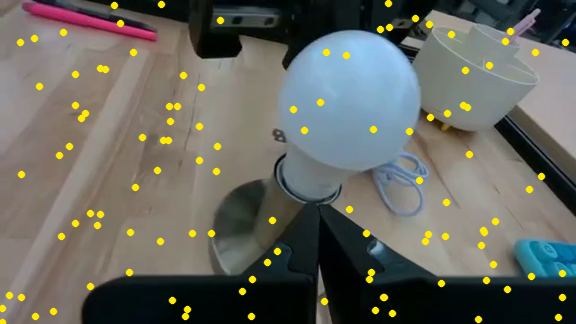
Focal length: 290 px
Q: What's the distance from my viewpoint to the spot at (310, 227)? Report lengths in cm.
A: 8.3
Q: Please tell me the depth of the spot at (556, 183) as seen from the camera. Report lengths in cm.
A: 38.4
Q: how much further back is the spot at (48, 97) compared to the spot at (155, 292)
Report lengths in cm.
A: 21.9
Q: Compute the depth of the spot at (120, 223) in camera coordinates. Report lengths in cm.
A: 19.6
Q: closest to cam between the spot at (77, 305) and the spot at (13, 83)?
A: spot at (77, 305)
